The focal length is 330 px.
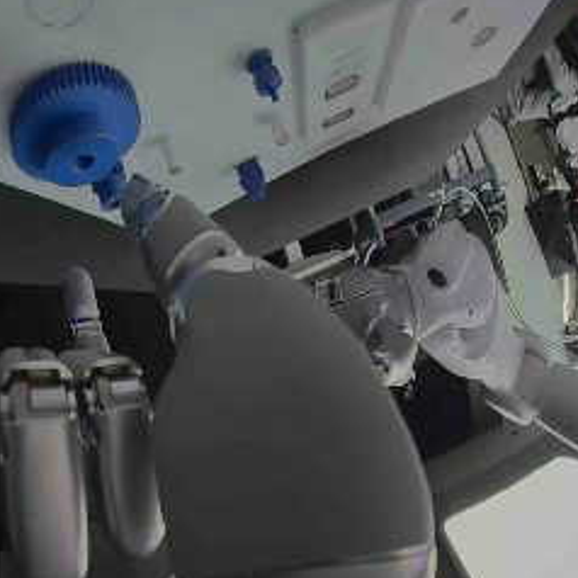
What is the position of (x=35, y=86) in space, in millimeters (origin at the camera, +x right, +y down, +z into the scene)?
(-89, -66, 88)

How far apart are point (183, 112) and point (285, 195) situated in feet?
0.804

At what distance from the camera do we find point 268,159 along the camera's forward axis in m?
0.275

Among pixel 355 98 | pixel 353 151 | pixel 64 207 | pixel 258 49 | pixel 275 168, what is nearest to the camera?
pixel 258 49

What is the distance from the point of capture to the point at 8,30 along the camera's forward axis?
0.215 ft

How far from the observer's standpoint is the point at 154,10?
0.324 ft

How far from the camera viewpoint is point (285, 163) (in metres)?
0.300

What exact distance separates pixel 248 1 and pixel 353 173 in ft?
1.096

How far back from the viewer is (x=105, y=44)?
0.322 ft

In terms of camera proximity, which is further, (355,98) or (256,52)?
(355,98)

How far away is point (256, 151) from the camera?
25.0 centimetres

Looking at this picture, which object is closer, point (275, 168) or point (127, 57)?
point (127, 57)

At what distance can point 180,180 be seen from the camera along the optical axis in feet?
0.765

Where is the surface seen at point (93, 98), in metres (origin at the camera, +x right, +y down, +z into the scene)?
(-0.071, -0.062, 0.103)

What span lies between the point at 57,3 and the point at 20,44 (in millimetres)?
18

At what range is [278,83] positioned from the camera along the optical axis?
156mm

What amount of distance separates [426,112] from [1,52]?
1.255 ft

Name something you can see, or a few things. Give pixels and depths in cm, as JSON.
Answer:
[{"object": "gear", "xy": [76, 127], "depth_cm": 10.2}]
